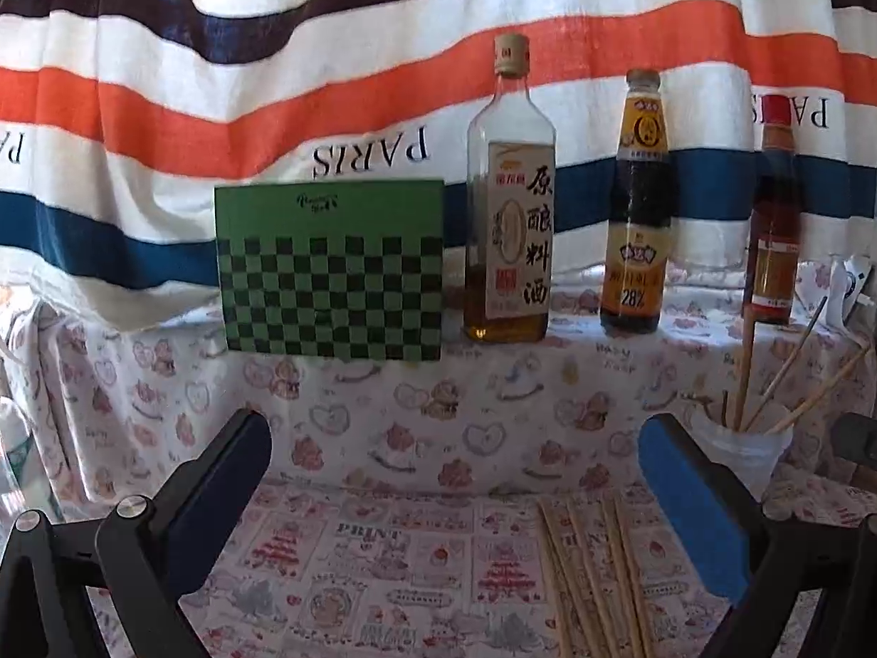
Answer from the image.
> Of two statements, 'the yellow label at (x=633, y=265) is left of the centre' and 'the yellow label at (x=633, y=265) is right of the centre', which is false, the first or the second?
the first
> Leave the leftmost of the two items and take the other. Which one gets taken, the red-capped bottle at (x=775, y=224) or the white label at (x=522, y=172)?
the red-capped bottle
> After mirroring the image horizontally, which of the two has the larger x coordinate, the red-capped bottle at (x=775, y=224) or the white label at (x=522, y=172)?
the white label
